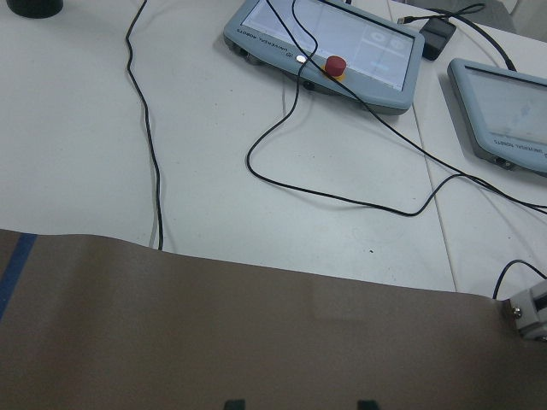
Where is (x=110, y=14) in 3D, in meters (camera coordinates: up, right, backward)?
(0.285, -0.240, -0.584)

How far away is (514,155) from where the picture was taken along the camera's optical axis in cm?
56.1

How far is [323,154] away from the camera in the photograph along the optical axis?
523 millimetres

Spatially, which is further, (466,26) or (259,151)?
(466,26)

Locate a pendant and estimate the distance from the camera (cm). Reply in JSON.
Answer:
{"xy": [342, 42], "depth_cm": 61.8}

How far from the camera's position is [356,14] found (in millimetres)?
670

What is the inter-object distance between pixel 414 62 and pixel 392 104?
117 mm

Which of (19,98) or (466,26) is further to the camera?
(466,26)

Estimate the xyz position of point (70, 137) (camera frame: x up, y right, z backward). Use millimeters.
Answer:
(79, -230, -449)

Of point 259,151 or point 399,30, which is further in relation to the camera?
point 399,30

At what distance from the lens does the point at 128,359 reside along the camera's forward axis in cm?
24.1

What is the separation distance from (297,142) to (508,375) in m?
0.34

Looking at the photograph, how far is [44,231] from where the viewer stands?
1.256 feet

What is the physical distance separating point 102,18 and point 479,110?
1.884 feet

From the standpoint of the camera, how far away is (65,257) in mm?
265

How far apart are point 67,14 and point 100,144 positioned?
0.818ft

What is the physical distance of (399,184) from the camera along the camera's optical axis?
20.58 inches

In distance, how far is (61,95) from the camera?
479mm
